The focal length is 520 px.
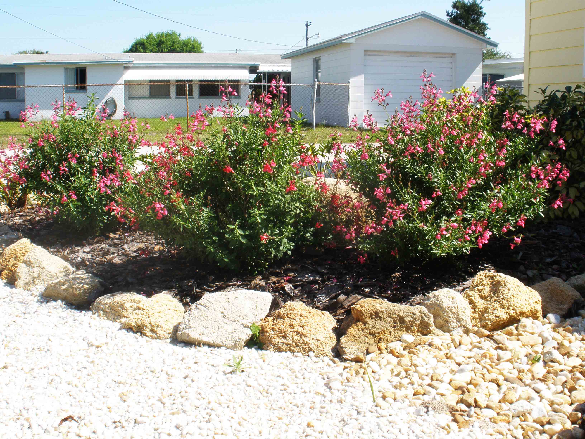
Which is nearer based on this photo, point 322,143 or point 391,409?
point 391,409

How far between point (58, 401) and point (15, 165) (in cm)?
344

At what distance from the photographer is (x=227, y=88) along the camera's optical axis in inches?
158

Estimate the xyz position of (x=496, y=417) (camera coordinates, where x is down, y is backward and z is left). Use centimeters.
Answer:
(87, -230, -90)

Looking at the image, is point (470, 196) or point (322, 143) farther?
point (322, 143)

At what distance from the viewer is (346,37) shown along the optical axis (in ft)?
52.5

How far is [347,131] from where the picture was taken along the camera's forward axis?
47.3ft

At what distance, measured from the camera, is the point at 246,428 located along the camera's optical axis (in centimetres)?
231

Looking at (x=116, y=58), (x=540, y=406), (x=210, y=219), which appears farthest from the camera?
(x=116, y=58)

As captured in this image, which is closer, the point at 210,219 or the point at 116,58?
the point at 210,219

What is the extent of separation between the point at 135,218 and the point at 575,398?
306 cm

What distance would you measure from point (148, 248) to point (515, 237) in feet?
10.1

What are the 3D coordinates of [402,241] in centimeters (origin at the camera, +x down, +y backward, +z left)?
(15, -364, -77)

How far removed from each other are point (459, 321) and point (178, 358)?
1.67m

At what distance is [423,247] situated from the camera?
3529 mm

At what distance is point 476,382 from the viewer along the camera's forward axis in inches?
102

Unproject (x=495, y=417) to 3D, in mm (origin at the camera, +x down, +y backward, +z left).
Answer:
(871, -2305, -890)

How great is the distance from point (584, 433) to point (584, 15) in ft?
16.0

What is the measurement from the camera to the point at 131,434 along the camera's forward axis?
7.50 ft

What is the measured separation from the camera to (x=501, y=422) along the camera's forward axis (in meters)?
2.28

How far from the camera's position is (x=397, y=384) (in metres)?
2.61

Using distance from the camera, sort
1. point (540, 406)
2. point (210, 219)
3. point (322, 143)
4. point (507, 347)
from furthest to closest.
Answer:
point (322, 143) > point (210, 219) > point (507, 347) > point (540, 406)

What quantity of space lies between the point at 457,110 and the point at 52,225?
425cm
